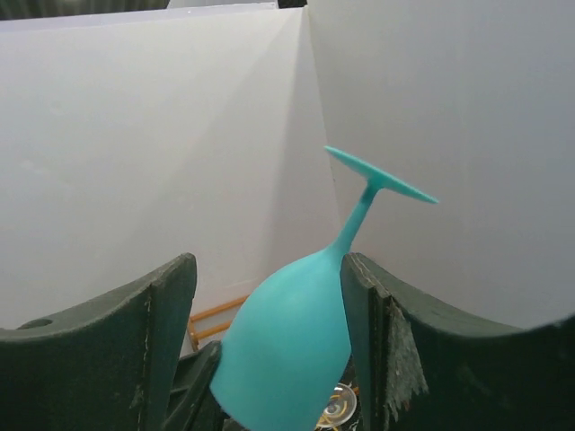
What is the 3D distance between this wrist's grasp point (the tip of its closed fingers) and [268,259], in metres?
0.782

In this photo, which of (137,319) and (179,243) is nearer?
(137,319)

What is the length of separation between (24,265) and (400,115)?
80.5cm

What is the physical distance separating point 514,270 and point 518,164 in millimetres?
191

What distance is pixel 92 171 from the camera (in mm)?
707

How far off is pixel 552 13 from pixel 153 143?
70.8cm

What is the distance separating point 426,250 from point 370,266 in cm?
71.6

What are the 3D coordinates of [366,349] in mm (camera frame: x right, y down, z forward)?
(24, 40, 109)

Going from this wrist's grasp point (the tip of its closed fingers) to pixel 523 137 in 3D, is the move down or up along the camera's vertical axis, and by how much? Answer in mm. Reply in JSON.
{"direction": "up", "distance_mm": 142}

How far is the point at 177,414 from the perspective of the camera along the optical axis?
224mm

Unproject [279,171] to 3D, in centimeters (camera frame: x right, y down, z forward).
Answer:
(-2.1, -11.9, 89.7)

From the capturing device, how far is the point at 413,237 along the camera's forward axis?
802 millimetres

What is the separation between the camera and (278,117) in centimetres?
86.9

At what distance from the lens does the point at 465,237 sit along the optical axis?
2.250 ft

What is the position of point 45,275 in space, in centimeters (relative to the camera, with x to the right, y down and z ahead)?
(-48.6, 11.3, 70.0)

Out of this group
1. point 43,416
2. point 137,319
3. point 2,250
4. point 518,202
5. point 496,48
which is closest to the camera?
point 43,416

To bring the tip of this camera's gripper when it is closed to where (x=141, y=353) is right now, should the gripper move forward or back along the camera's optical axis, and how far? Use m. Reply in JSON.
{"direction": "back", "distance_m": 0.061}

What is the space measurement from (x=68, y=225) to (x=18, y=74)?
0.287 meters

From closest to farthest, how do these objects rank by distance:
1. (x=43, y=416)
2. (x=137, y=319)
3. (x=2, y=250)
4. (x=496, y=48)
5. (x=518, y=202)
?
(x=43, y=416) < (x=137, y=319) < (x=496, y=48) < (x=518, y=202) < (x=2, y=250)

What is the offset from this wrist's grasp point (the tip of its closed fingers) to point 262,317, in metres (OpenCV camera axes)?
(-0.007, 0.042, 0.063)

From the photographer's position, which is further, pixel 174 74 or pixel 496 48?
pixel 174 74

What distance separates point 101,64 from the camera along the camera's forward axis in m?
0.684

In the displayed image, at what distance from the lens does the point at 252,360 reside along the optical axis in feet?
0.682

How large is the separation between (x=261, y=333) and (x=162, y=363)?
0.362ft

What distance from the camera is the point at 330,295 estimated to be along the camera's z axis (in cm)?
20.7

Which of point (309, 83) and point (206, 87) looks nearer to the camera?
point (206, 87)

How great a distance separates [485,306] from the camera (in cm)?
69.2
